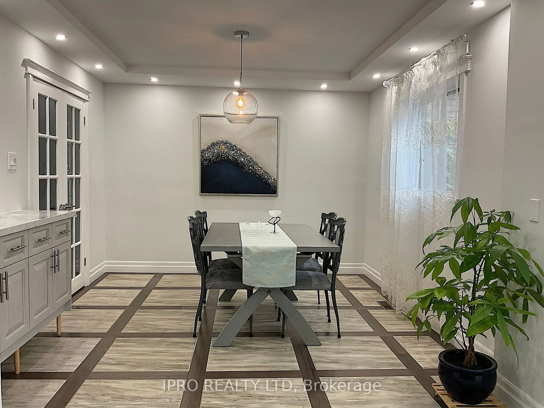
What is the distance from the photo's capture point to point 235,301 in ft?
15.1

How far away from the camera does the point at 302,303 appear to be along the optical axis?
4.59m

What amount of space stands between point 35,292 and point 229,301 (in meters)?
2.01

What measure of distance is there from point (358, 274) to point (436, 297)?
12.1 feet

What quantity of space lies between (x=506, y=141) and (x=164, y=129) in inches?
167

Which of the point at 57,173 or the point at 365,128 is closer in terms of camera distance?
the point at 57,173

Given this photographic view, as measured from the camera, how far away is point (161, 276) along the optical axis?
576cm

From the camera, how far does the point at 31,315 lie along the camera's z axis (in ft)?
9.60

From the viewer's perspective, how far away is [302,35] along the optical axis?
4.00 meters

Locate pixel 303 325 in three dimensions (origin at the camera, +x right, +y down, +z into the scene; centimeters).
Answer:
(25, 94, 351)

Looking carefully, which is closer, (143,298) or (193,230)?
(193,230)

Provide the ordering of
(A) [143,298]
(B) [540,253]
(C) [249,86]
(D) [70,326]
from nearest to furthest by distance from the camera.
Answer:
(B) [540,253] < (D) [70,326] < (A) [143,298] < (C) [249,86]

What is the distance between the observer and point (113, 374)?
292cm

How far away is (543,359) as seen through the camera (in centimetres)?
225

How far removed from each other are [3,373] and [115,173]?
3.26 metres

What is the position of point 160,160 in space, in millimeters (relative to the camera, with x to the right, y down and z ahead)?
(-1430, -564, 5820)

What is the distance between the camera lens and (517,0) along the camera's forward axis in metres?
2.49

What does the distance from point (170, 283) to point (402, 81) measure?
3.42 metres

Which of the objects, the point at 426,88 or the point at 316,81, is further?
the point at 316,81

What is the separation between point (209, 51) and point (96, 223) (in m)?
2.50

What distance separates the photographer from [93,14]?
11.7 ft

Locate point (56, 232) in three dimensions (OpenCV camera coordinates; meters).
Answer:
(-1.58, 0.21, 3.31)

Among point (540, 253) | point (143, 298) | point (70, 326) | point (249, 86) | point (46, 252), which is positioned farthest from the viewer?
point (249, 86)
